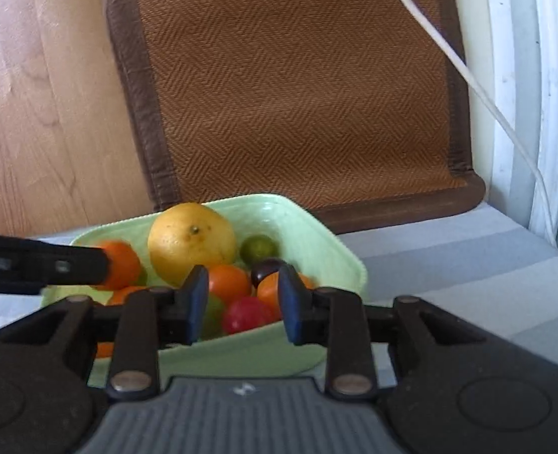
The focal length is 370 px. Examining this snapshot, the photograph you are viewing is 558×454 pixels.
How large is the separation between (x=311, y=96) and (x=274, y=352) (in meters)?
0.281

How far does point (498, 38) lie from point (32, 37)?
55.6 centimetres

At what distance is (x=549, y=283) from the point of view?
0.218m

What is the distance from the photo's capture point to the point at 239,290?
237 mm

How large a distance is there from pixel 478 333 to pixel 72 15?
1.439ft

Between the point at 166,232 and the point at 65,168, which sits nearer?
the point at 166,232

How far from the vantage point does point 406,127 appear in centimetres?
39.5

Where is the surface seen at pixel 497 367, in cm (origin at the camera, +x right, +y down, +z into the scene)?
(4.2, 2.8, 6.0)

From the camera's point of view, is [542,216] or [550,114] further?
[542,216]

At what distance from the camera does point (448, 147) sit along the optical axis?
0.414 metres

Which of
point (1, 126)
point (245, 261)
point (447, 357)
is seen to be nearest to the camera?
point (447, 357)

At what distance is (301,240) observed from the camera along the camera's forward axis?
0.263 meters

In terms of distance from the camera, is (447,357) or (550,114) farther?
(550,114)

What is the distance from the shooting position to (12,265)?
9.3cm

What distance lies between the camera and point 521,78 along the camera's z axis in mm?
351

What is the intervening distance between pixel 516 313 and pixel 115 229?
30.0 centimetres

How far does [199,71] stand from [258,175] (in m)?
0.127

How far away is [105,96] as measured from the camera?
0.359 meters

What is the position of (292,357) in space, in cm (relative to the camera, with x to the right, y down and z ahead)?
(0.7, 6.4, 17.6)

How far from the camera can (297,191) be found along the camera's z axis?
41.1 centimetres

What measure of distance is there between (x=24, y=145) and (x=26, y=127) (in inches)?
0.97

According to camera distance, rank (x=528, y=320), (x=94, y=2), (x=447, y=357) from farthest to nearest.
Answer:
(x=94, y=2)
(x=528, y=320)
(x=447, y=357)

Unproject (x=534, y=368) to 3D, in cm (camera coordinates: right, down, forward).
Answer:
(5.0, 2.9, 5.7)
